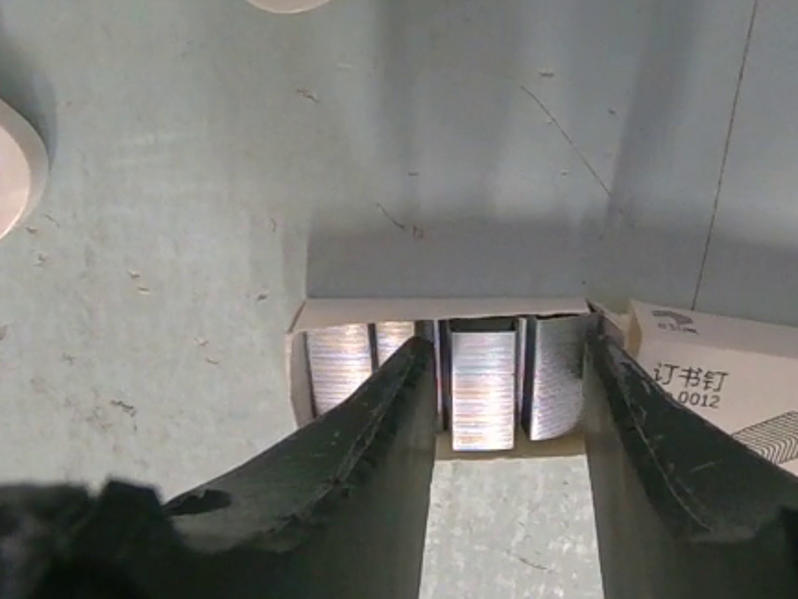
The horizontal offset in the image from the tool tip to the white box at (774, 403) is 0.050 meters to the right.
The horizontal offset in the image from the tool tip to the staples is 0.005 meters to the left.
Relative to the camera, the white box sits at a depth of 0.149 meters.
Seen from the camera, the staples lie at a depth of 0.150 meters.
